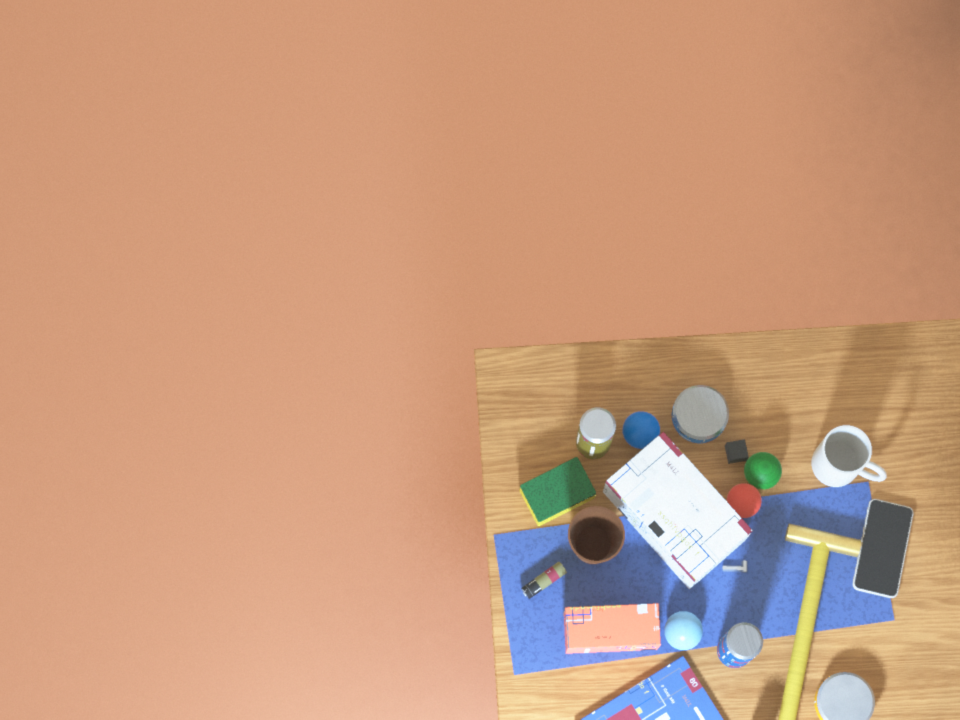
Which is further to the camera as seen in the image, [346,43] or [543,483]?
[346,43]

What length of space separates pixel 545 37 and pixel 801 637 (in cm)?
160.2

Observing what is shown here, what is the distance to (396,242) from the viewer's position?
425.3 cm

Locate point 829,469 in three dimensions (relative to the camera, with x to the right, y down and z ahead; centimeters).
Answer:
(51.5, 16.1, 319.4)

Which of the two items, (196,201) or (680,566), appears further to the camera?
(196,201)

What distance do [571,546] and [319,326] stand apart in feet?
3.911

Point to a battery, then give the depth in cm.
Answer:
(544, 580), 322.5 cm

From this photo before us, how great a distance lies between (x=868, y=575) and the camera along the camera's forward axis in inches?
127.58

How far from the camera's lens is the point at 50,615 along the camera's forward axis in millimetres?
4079

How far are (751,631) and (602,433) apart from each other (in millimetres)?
357

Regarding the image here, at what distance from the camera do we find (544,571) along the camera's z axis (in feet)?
10.620

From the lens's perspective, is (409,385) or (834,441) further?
(409,385)

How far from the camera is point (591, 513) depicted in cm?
319.6

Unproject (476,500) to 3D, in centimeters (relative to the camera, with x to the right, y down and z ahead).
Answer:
(-0.7, 26.8, 413.2)

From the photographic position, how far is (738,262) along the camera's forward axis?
424.5 centimetres

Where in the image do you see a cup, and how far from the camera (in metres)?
[596,534], 3.259 metres

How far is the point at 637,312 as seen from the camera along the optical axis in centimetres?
422.0

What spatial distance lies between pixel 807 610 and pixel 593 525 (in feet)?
1.118

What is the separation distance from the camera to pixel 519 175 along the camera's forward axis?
428.6 centimetres
